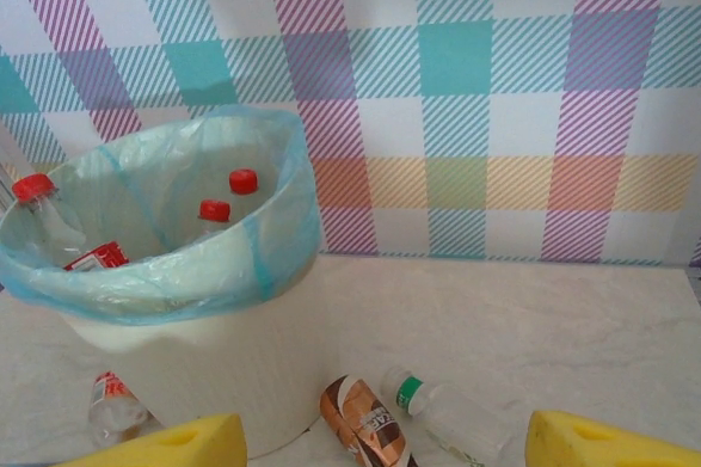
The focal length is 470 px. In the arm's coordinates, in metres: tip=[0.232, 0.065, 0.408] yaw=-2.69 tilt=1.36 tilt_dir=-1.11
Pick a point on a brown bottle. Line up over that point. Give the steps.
Brown bottle: pixel (369, 438)
Where the gripper would land: below the image
Offset right in the image ≈ -0.042 m
Offset up in the image ≈ 0.205 m
Image right, in the arm's axes = (cos(yaw), sin(yaw)) = (cos(-2.69), sin(-2.69)) = (-0.900, -0.436)
Image up, in the arm's axes = (-sin(yaw), cos(yaw)) = (0.436, -0.900)
Move = offset right × image right + offset up × image up = -0.042 × (-0.900, -0.436) + 0.205 × (0.436, -0.900) = (0.127, -0.166) m
New position = tip + move = (0.232, 0.065) + (0.127, -0.166) = (0.359, -0.101) m
Distance to move = √(0.127² + (-0.166)²) = 0.209 m
Lined up before moving (within 0.02 m)? 0.209 ≥ 0.02, so no
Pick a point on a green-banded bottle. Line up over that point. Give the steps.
Green-banded bottle: pixel (449, 413)
Where the gripper would land: below the image
Offset right in the image ≈ 0.041 m
Offset up in the image ≈ 0.228 m
Image right, in the arm's axes = (cos(yaw), sin(yaw)) = (cos(-2.69), sin(-2.69)) = (-0.900, -0.436)
Image up, in the arm's axes = (-sin(yaw), cos(yaw)) = (0.436, -0.900)
Move = offset right × image right + offset up × image up = 0.041 × (-0.900, -0.436) + 0.228 × (0.436, -0.900) = (0.063, -0.223) m
New position = tip + move = (0.232, 0.065) + (0.063, -0.223) = (0.295, -0.158) m
Distance to move = √(0.063² + (-0.223)²) = 0.232 m
Lined up before moving (within 0.02 m)? 0.232 ≥ 0.02, so no
